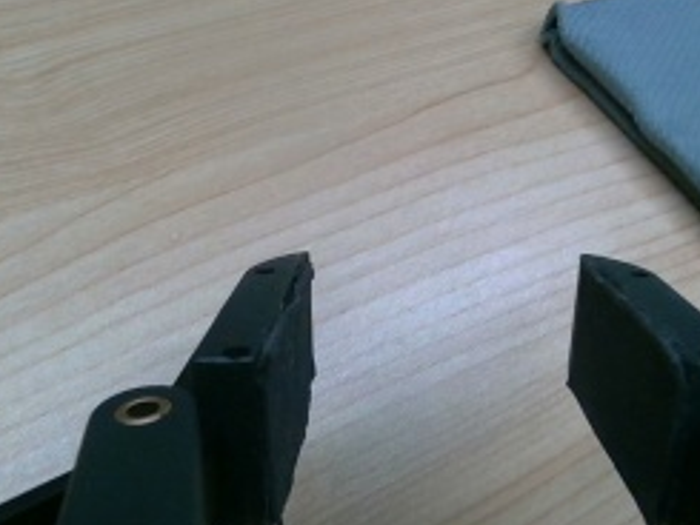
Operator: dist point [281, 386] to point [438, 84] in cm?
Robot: about 13.3 centimetres
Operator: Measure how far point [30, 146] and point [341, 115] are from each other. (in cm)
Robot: about 8.1 centimetres
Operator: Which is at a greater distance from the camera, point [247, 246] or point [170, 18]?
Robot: point [170, 18]
